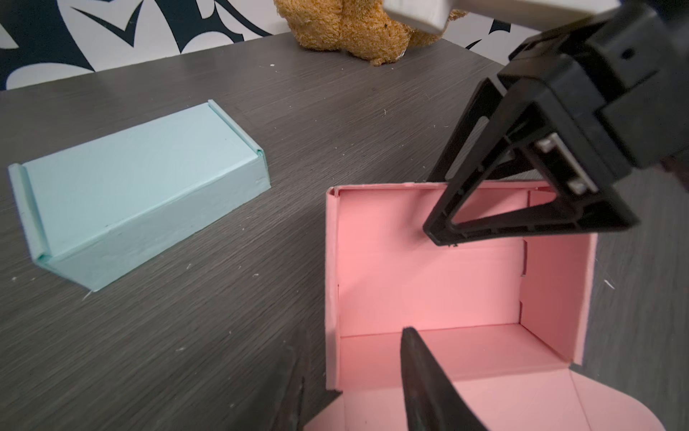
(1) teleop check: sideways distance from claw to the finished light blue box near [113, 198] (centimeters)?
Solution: left: 17.1 cm
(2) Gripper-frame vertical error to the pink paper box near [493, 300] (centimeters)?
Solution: down: 4.4 cm
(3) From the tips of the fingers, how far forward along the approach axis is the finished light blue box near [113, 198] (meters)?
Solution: 0.098 m
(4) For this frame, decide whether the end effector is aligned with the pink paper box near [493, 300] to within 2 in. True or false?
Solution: false
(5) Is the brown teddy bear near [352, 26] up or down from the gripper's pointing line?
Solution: up
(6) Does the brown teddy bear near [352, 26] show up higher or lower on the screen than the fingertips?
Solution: higher
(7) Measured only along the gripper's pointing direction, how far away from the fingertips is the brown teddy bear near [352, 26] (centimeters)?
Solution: 40.3 cm
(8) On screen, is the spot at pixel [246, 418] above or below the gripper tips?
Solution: below
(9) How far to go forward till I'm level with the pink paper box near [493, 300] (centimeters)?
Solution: 6.1 cm
